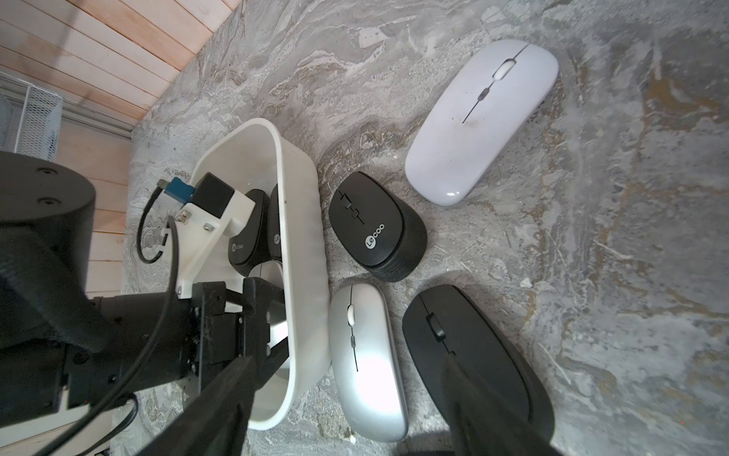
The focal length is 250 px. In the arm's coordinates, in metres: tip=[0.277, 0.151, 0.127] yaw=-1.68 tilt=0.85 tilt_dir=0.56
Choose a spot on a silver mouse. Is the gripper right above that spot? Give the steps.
Silver mouse: at (365, 366)
Where the gripper would land: (432, 326)
Offset right in the image ≈ -0.052 m
Offset up in the image ≈ -0.033 m
Image right, in the arm's axes = (cos(yaw), sin(yaw)) = (cos(-1.68), sin(-1.68)) = (-0.109, -0.994)
Image up, in the arm's axes = (-sin(yaw), cos(yaw)) = (0.994, -0.109)
Move = offset right × image right + offset up × image up = -0.052 × (-0.109, -0.994) + (-0.033) × (0.994, -0.109) = (-0.027, 0.055) m
Target = tip + move = (0.277, 0.151) + (-0.027, 0.055) = (0.250, 0.206) m
Distance to move = √((-0.027)² + 0.055²) = 0.061 m
Lined up (within 0.02 m)? 0.061 ≥ 0.02, so no
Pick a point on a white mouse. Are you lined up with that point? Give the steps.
White mouse: at (502, 84)
Where the gripper would land: (432, 326)
Offset right in the image ≈ 0.052 m
Offset up in the image ≈ 0.146 m
Image right, in the arm's axes = (cos(yaw), sin(yaw)) = (cos(-1.68), sin(-1.68)) = (-0.109, -0.994)
Image up, in the arm's axes = (-sin(yaw), cos(yaw)) = (0.994, -0.109)
Move = offset right × image right + offset up × image up = 0.052 × (-0.109, -0.994) + 0.146 × (0.994, -0.109) = (0.139, -0.068) m
Target = tip + move = (0.277, 0.151) + (0.139, -0.068) = (0.416, 0.083) m
Distance to move = √(0.139² + (-0.068)²) = 0.155 m
Lined up (within 0.02 m)? 0.155 ≥ 0.02, so no
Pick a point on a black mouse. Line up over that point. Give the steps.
Black mouse: at (378, 227)
Where the gripper would land: (432, 326)
Offset right in the image ≈ -0.035 m
Offset up in the image ≈ 0.066 m
Image right, in the arm's axes = (cos(yaw), sin(yaw)) = (cos(-1.68), sin(-1.68)) = (-0.109, -0.994)
Image up, in the arm's axes = (-sin(yaw), cos(yaw)) = (0.994, -0.109)
Move = offset right × image right + offset up × image up = -0.035 × (-0.109, -0.994) + 0.066 × (0.994, -0.109) = (0.069, 0.028) m
Target = tip + move = (0.277, 0.151) + (0.069, 0.028) = (0.346, 0.179) m
Distance to move = √(0.069² + 0.028²) = 0.074 m
Lined up already (within 0.02 m)? 0.074 ≥ 0.02, so no
